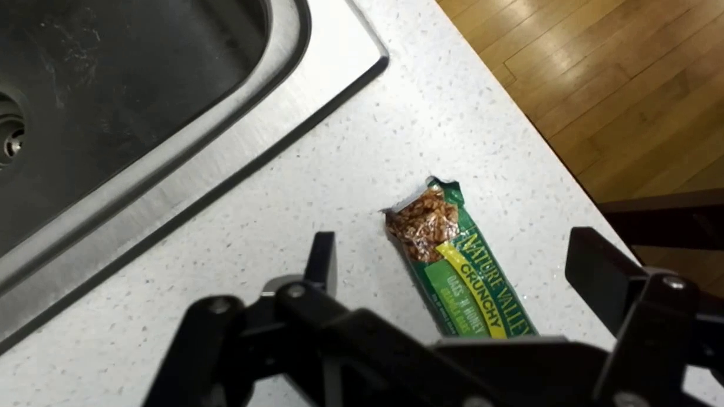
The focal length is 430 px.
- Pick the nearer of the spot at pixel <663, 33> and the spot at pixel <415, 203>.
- the spot at pixel <415, 203>
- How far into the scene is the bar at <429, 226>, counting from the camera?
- 23.0 centimeters
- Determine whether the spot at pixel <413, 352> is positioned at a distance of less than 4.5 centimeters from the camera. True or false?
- false
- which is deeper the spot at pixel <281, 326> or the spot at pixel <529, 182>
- the spot at pixel <529, 182>
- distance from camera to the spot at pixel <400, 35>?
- 26.1 centimeters
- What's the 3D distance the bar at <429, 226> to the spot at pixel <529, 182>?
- 7.0 centimeters
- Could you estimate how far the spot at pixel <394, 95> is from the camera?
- 25.9 centimeters
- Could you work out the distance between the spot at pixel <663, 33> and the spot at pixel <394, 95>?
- 118.3 centimeters
